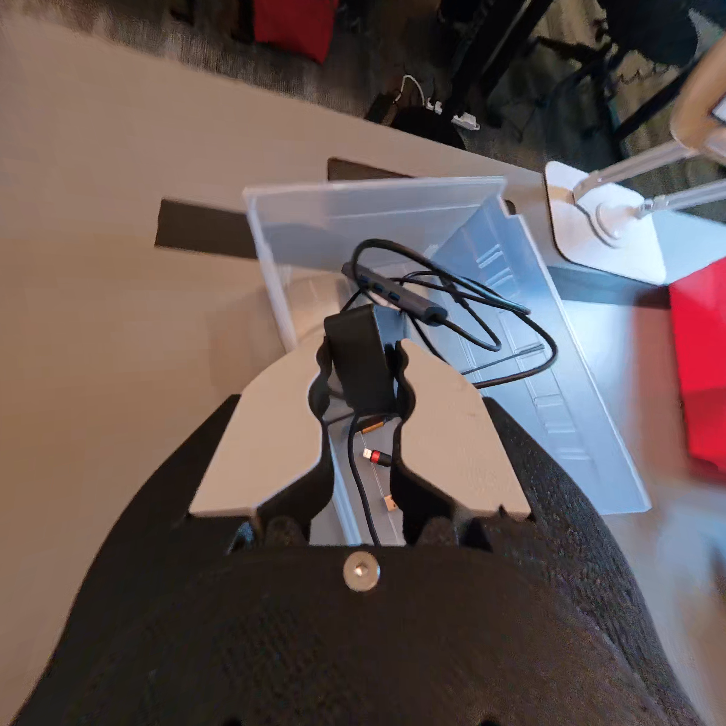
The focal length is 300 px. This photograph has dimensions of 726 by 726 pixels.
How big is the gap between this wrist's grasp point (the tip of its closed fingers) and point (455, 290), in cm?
14.9

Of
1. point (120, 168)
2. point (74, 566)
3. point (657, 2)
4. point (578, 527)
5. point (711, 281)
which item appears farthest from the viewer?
point (657, 2)

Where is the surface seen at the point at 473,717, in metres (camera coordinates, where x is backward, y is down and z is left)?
(-0.037, 0.043, -0.013)

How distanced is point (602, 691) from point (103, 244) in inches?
13.21

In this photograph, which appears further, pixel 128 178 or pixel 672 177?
pixel 672 177

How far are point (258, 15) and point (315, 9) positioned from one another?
212 mm

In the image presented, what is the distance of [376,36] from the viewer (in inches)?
57.45

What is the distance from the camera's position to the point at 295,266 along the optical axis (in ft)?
0.899

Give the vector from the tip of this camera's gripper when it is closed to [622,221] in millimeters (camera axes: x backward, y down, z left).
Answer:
(-322, -208, -398)

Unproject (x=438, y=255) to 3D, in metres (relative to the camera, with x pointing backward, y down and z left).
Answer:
(-0.326, -0.115, -0.080)

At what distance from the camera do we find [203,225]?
26.8 centimetres

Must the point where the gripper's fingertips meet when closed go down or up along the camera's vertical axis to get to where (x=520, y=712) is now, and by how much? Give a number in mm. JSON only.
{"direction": "down", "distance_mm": 52}

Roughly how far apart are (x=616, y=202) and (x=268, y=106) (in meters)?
0.518

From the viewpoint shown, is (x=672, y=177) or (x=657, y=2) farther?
(x=672, y=177)

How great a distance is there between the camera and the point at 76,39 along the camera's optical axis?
0.877 ft

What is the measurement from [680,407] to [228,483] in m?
0.585

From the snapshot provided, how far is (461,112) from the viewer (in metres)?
1.465

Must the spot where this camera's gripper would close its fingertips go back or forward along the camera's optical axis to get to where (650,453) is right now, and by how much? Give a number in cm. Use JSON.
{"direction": "forward", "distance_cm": 23.6}

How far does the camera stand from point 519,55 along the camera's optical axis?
1.802m

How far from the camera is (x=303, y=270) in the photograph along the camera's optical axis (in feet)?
0.930

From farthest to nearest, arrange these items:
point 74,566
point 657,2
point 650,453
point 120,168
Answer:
1. point 657,2
2. point 650,453
3. point 120,168
4. point 74,566

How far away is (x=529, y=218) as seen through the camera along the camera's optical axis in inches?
16.21

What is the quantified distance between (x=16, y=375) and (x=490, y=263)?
37.0 centimetres

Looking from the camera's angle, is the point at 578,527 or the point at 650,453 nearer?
the point at 578,527

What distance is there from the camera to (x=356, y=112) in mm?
1312

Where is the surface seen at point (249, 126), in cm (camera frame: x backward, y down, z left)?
(-30.4, -23.7, 11.3)
